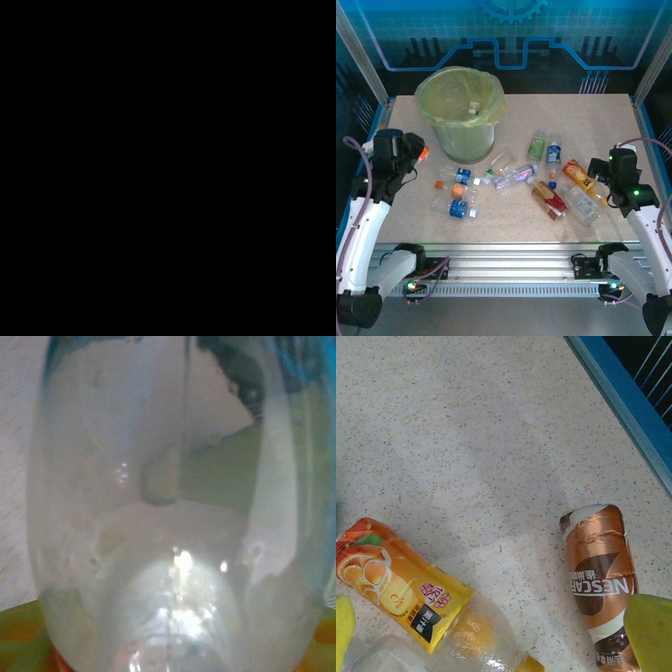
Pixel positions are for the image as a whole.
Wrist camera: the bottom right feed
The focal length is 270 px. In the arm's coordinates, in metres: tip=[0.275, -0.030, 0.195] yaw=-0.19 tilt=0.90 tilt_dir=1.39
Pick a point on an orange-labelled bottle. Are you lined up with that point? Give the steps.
Orange-labelled bottle: pixel (399, 591)
Going straight down, the gripper lands at: (490, 624)
Gap right in the image ~ -0.071 m
Gap up in the image ~ 0.024 m
Image right, in the arm's axes = (cos(yaw), sin(yaw)) = (cos(-0.19), sin(-0.19)) = (0.982, -0.189)
Image up, in the arm's axes = (-sin(yaw), cos(yaw)) = (0.189, 0.982)
Move = gap right * image right + gap up * image up = -0.071 * (0.982, -0.189) + 0.024 * (0.189, 0.982) = (-0.065, 0.037) m
New position = tip + move = (0.275, -0.030) + (-0.065, 0.037) = (0.210, 0.007) m
Length of the move = sqrt((-0.065)**2 + 0.037**2) = 0.075 m
Lined up (within 0.02 m)? 0.075 >= 0.02, so no
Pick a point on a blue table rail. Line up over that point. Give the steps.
Blue table rail: pixel (637, 413)
Going straight down, the gripper lands at: (490, 624)
Gap right in the image ~ 0.215 m
Gap up in the image ~ 0.278 m
Image right, in the arm's axes = (cos(yaw), sin(yaw)) = (cos(-0.19), sin(-0.19)) = (0.982, -0.189)
Image up, in the arm's axes = (-sin(yaw), cos(yaw)) = (0.189, 0.982)
Move = gap right * image right + gap up * image up = 0.215 * (0.982, -0.189) + 0.278 * (0.189, 0.982) = (0.264, 0.232) m
New position = tip + move = (0.275, -0.030) + (0.264, 0.232) = (0.539, 0.202) m
Length of the move = sqrt(0.264**2 + 0.232**2) = 0.351 m
Lined up already (within 0.02 m)? 0.351 >= 0.02, so no
